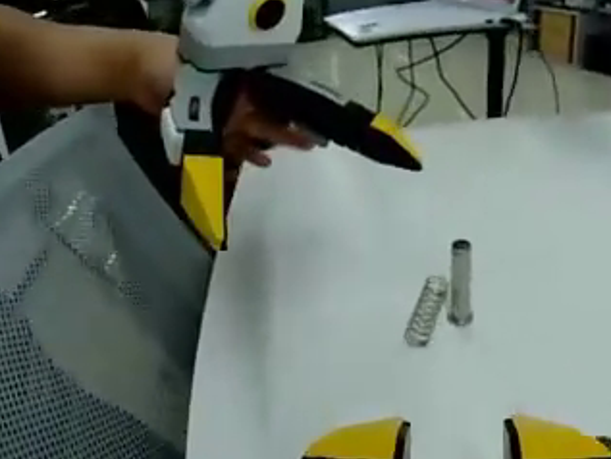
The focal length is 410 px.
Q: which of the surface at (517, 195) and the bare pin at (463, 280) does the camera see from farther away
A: The surface at (517, 195)
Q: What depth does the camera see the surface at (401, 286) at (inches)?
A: 11in
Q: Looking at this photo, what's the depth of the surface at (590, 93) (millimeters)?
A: 3041mm
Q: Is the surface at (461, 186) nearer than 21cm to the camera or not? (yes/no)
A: No
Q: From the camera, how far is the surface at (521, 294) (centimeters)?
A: 24cm
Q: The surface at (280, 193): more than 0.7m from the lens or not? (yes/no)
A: No
